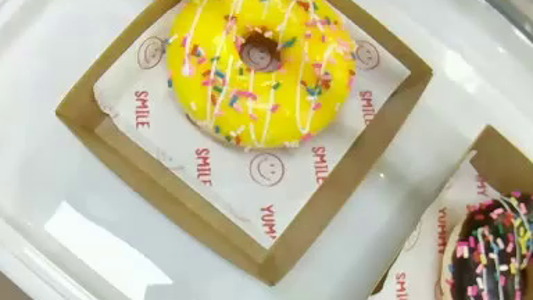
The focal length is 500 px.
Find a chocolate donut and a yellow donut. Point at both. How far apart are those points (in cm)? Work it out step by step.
Chocolate donut: at (512, 234), depth ~ 22.5 cm
Yellow donut: at (265, 18), depth ~ 23.3 cm
Difference in the image plane ~ 16.2 cm
Depth difference = 23.3 - 22.5 = 0.8 cm
Total distance = sqrt(difference in the image plane**2 + depth difference**2) = sqrt(16.2**2 + 0.8**2) = 16.2 cm
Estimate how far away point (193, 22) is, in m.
0.227
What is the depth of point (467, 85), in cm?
27.5
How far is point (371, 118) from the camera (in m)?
0.262
